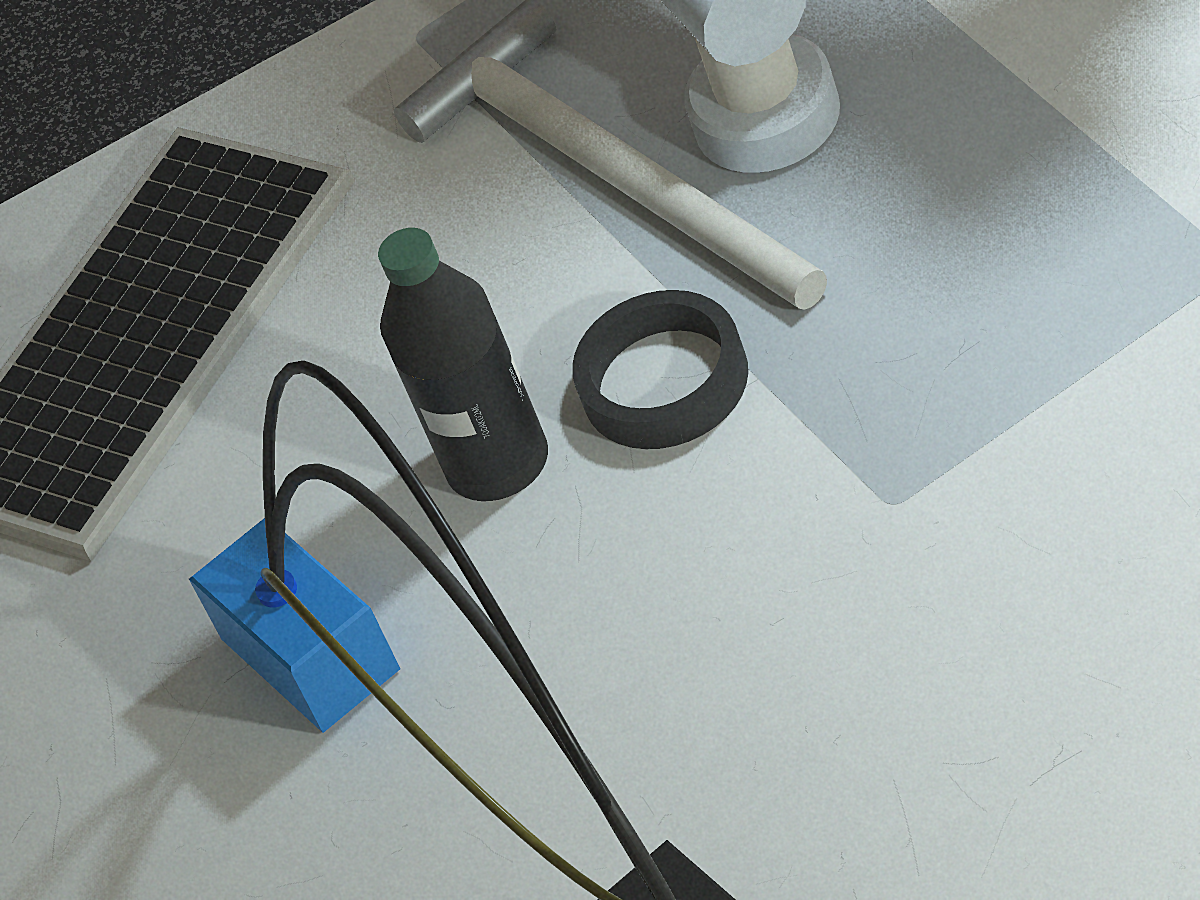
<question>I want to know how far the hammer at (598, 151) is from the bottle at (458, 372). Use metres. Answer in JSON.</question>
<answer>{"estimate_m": 0.25}</answer>
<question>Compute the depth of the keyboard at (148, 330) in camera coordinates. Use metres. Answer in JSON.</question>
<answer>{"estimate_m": 2.47}</answer>
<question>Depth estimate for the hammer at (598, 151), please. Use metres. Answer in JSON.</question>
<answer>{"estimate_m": 2.46}</answer>
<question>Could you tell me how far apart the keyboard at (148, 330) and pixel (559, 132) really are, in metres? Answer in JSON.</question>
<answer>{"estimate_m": 0.27}</answer>
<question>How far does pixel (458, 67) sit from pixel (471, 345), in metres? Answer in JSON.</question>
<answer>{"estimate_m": 0.33}</answer>
